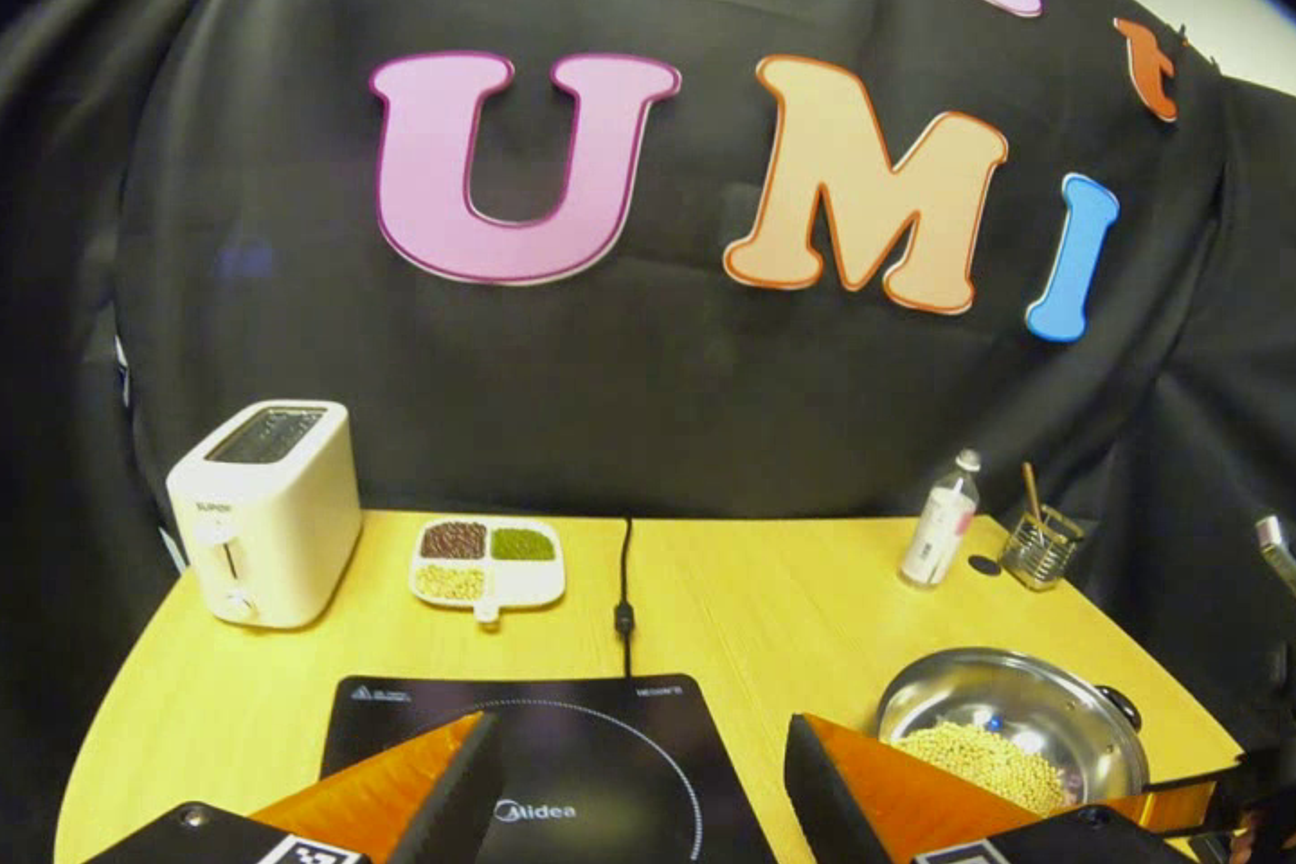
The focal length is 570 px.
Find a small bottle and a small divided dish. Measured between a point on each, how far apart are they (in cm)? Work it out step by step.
Small bottle: pixel (945, 515), depth ~ 60.1 cm
Small divided dish: pixel (490, 560), depth ~ 56.7 cm
Difference in the image plane ~ 50.7 cm
Depth difference = 60.1 - 56.7 = 3.4 cm
Straight-line distance = sqrt(difference in the image plane**2 + depth difference**2) = sqrt(50.7**2 + 3.4**2) = 50.8 cm
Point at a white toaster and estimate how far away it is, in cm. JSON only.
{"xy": [265, 479], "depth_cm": 38.4}
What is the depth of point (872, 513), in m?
0.775
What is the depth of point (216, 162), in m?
0.423
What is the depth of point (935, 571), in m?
0.631
